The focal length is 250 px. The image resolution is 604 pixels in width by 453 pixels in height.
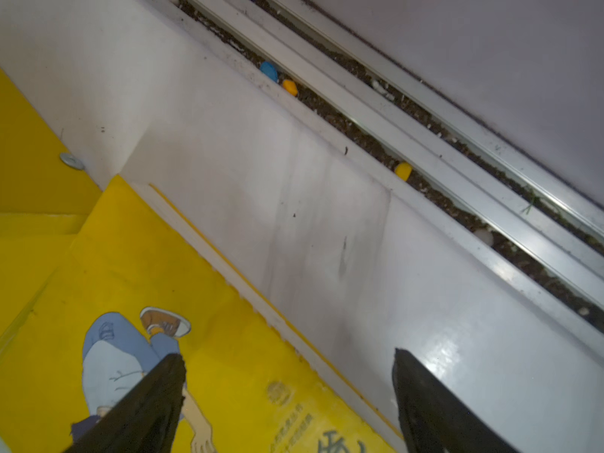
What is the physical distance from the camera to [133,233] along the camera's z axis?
0.107m

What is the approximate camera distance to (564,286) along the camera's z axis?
0.118 m

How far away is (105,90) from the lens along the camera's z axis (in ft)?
0.412

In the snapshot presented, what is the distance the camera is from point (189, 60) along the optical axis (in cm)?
12.3

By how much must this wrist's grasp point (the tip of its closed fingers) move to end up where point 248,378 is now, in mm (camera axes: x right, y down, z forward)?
(-14, 9, 6)

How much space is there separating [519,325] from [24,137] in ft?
0.750

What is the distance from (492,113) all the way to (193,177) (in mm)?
151

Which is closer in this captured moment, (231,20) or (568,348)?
(568,348)

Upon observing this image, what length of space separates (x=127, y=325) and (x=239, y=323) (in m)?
0.055

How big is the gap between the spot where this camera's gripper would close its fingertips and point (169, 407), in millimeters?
40

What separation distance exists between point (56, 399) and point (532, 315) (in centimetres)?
21.7

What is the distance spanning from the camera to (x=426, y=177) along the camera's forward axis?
5.19 inches

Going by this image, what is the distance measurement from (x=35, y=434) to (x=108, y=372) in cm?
5.7

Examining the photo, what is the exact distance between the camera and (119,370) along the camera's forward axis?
114mm

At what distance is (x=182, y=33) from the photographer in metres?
0.124

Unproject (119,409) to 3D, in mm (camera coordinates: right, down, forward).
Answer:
(-48, 45, 65)

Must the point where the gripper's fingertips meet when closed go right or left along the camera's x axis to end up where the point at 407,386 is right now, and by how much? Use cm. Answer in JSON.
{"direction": "right", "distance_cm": 4.1}

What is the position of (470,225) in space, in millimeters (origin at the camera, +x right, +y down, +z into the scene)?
(81, -1, 129)

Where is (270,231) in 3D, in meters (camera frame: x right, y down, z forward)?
(-0.015, 0.002, 0.120)

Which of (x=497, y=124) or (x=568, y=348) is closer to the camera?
(x=568, y=348)

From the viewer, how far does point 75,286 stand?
0.113 metres

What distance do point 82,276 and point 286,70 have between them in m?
0.139

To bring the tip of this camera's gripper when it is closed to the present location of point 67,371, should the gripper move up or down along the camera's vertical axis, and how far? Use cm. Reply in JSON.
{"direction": "down", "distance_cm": 1.8}

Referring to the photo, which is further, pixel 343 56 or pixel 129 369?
pixel 343 56

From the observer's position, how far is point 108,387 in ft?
0.379
